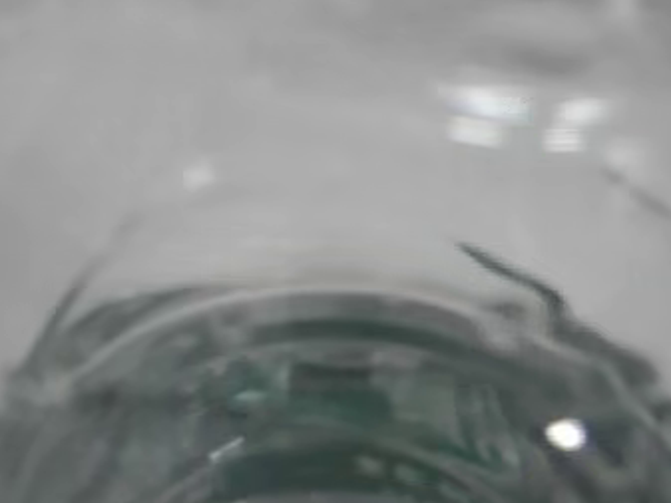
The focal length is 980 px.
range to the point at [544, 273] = 12 inches
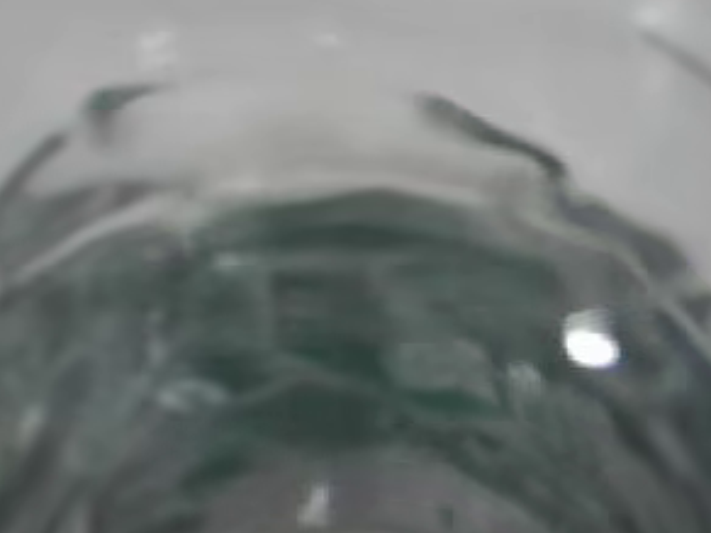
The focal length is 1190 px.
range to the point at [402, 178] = 11 inches
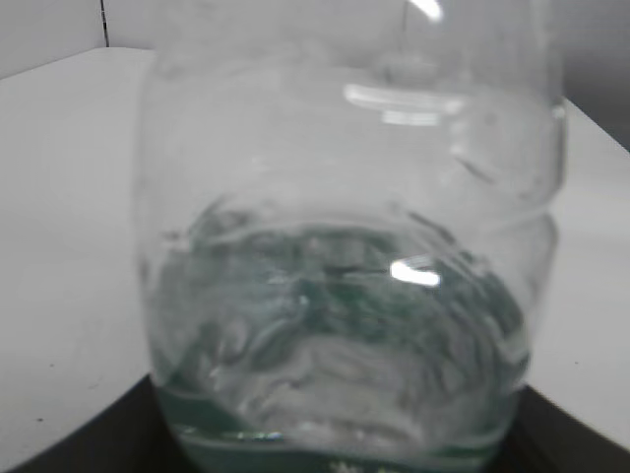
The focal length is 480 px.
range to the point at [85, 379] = 7 inches
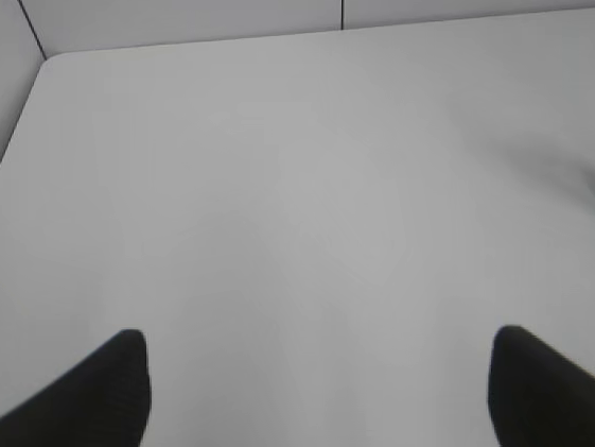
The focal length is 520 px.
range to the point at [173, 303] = 17 inches
